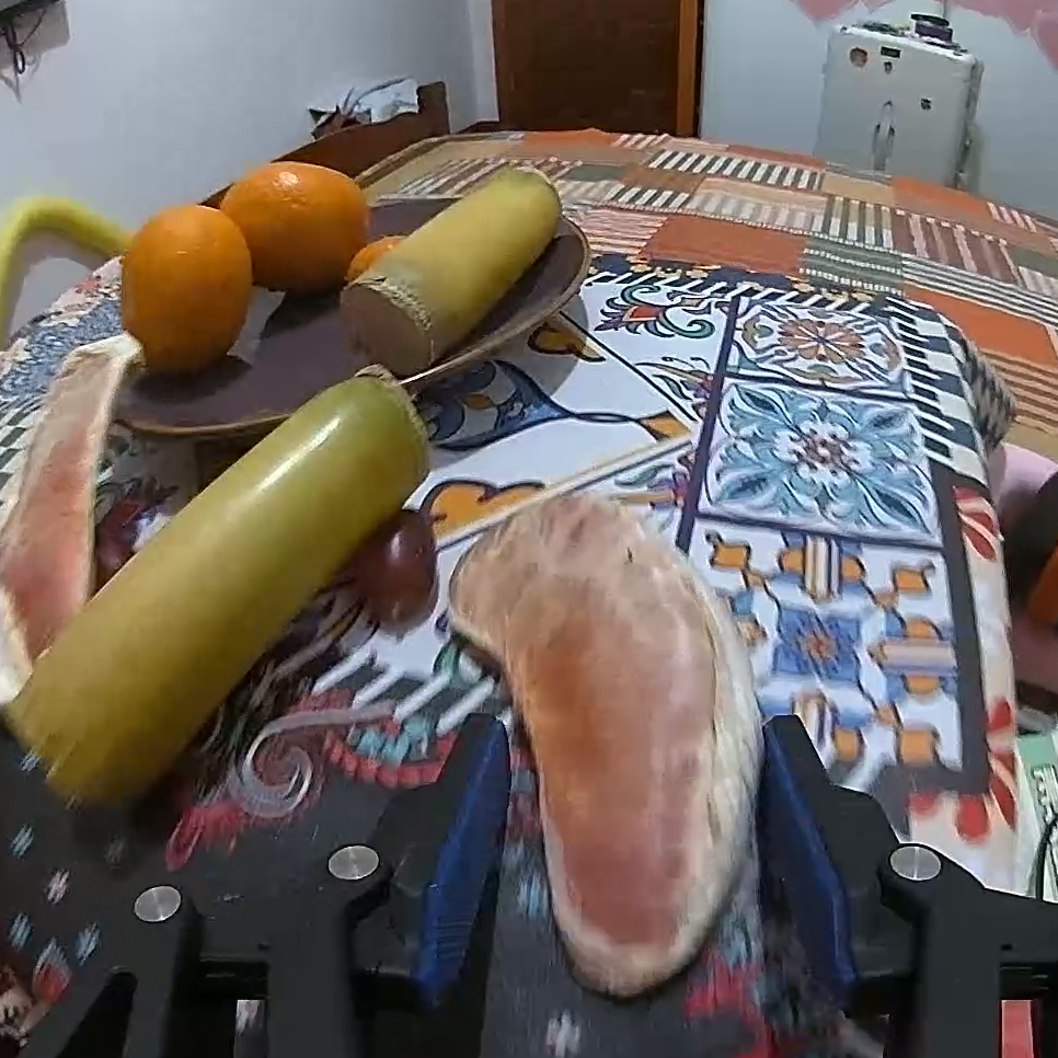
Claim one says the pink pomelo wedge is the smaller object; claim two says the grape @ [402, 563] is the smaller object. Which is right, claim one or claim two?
Claim two.
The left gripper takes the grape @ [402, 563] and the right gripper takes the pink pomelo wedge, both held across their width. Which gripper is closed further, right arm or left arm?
Left arm.
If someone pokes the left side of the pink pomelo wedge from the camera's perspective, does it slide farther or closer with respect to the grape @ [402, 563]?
Farther.
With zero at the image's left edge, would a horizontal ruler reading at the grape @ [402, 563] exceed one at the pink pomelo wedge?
No.
